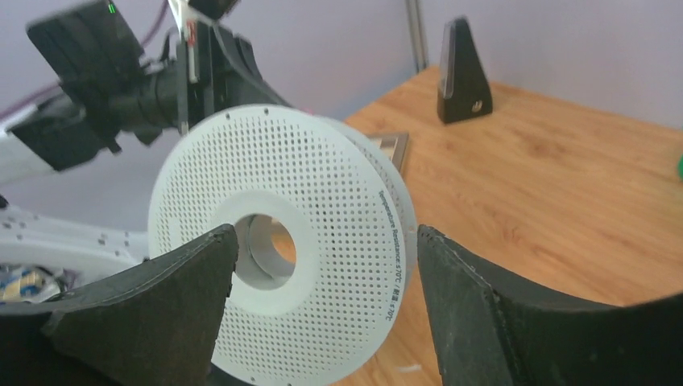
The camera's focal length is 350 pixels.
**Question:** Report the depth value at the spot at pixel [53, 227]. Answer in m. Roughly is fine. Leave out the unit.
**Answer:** 0.45

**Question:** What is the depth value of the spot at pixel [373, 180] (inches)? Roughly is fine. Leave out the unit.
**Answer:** 8

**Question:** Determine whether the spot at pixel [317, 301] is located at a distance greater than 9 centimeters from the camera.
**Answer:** Yep

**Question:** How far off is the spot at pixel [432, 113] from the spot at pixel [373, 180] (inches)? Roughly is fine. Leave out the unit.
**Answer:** 26

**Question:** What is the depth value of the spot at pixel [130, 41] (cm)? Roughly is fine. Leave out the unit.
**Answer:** 30

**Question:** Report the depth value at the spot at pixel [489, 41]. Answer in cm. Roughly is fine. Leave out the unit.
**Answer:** 77

